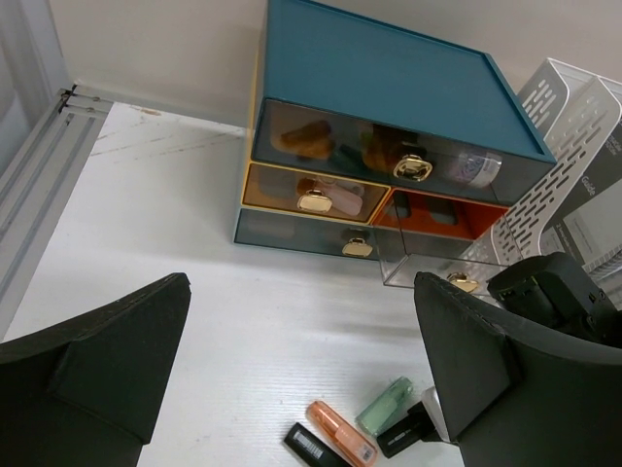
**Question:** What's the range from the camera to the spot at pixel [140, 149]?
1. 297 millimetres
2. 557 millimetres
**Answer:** 2.

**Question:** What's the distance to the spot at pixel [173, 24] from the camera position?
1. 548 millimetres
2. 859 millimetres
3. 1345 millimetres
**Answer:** 1.

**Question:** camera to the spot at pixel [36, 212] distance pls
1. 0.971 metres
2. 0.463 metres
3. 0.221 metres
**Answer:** 2.

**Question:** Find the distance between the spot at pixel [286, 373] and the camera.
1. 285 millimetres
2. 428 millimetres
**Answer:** 2.

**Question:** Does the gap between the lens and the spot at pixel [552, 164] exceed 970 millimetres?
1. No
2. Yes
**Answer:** 1.

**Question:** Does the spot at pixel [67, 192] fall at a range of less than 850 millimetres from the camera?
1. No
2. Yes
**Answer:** 2.

